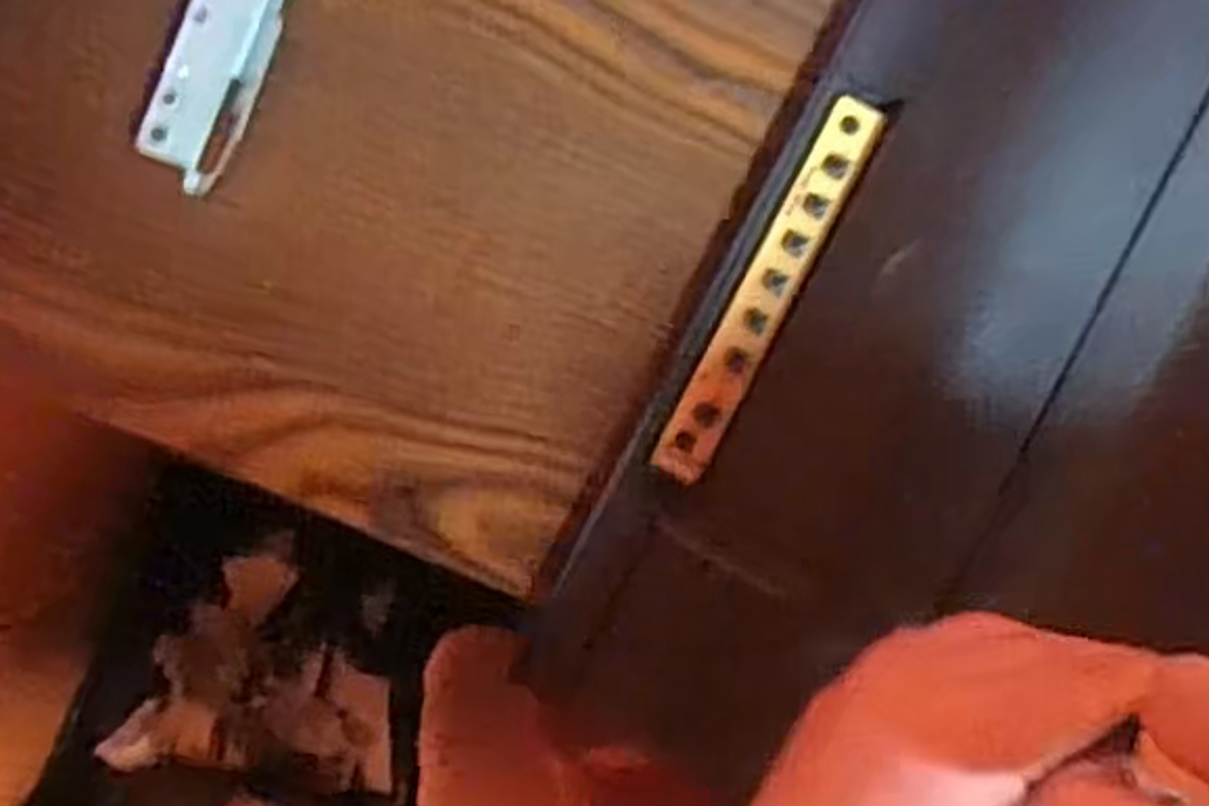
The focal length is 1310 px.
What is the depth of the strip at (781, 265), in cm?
38.4
